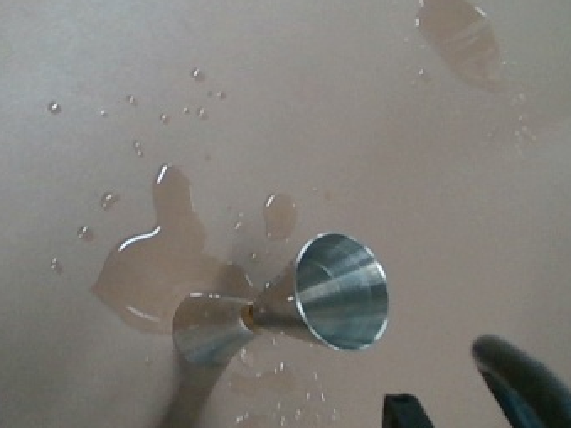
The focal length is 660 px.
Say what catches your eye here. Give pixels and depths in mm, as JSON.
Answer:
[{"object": "small puddle", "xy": [165, 268], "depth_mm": 353}, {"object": "steel jigger", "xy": [293, 304], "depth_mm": 263}]

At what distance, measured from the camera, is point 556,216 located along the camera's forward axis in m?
0.573

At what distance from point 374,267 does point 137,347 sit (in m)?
0.133

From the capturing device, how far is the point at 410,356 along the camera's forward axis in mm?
437

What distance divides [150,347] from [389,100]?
0.875 ft

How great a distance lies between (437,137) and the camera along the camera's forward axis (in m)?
0.514

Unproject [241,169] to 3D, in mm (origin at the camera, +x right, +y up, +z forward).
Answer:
(-27, 28, 400)

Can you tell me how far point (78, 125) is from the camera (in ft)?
1.135

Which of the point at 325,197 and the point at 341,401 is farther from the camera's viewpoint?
the point at 325,197

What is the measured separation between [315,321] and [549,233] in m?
0.347

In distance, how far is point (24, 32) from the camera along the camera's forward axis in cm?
34.1

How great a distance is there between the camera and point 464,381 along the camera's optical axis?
458 millimetres

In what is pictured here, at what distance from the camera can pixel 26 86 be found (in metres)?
0.334

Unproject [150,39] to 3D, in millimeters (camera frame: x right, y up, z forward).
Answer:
(-82, 106, 388)

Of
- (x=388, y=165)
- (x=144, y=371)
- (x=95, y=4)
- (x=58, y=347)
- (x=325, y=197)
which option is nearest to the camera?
(x=58, y=347)

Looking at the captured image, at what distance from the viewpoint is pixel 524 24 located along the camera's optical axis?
635 millimetres

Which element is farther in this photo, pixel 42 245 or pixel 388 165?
pixel 388 165

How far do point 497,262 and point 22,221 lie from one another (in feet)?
1.157
